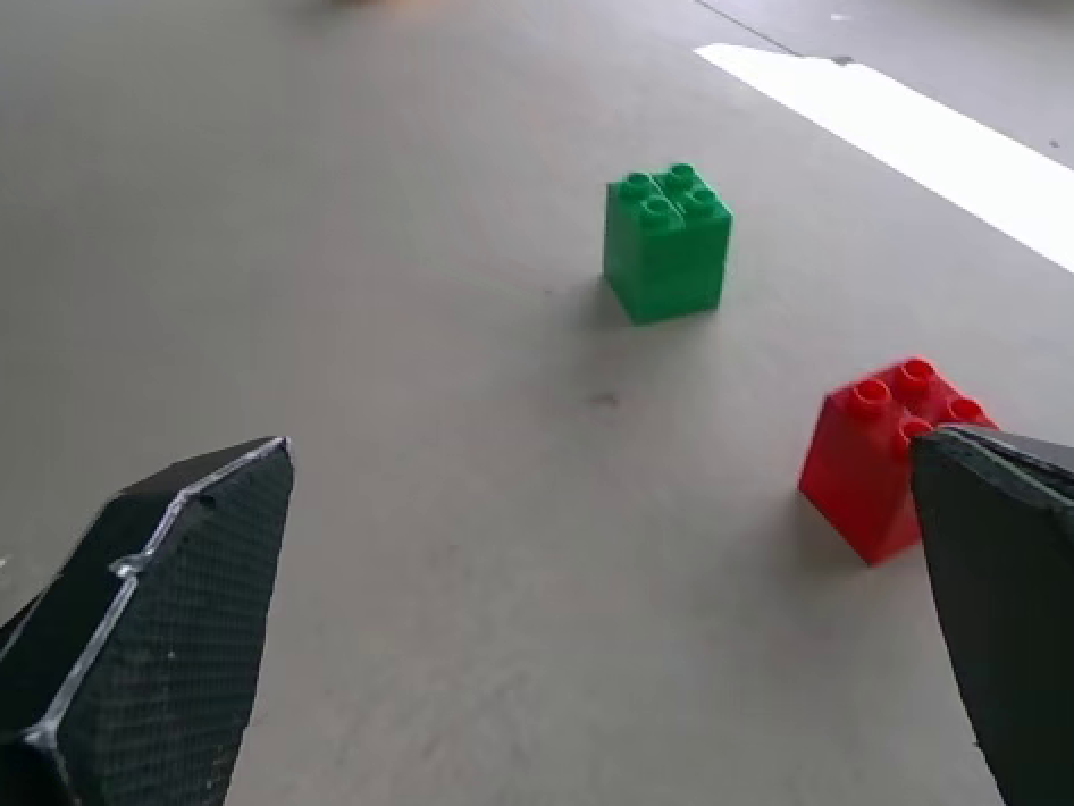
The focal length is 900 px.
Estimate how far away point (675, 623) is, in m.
0.217
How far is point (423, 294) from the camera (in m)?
0.312
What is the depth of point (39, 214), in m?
0.356
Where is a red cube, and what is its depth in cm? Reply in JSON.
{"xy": [886, 457], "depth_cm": 21.1}
